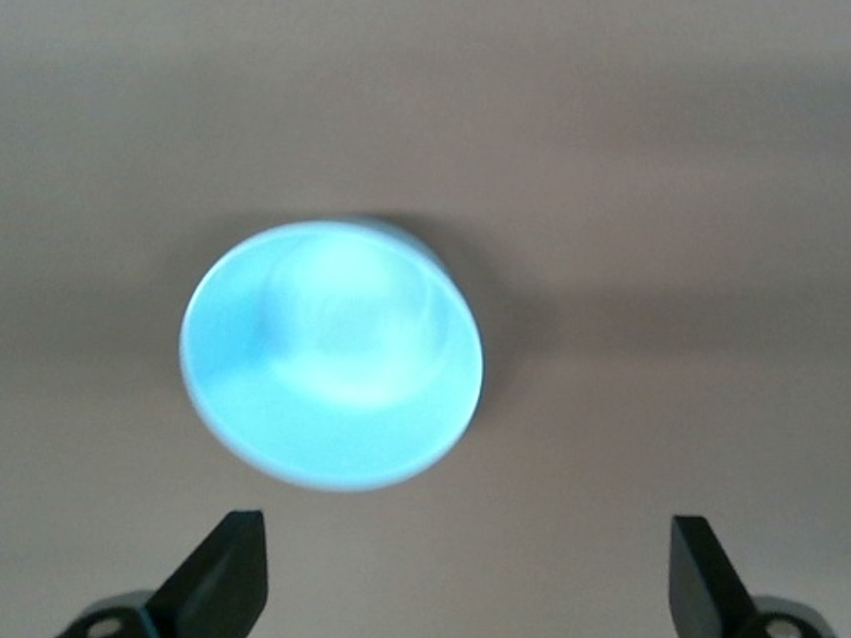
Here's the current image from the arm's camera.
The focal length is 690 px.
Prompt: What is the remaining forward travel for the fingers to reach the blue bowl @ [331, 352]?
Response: 16.0 cm

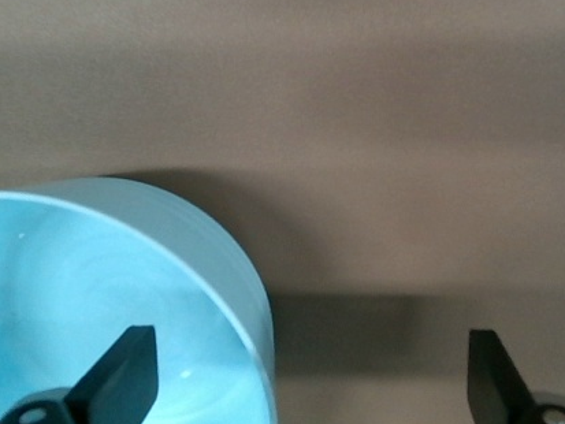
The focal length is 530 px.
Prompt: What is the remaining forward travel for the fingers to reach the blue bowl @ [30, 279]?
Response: 1.2 cm

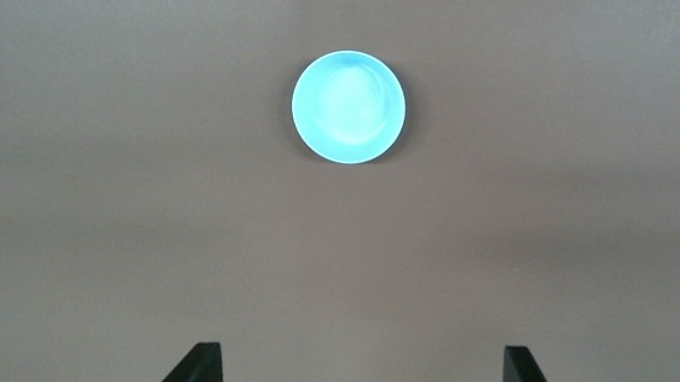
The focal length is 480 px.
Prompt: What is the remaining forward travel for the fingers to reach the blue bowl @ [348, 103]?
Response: 40.1 cm

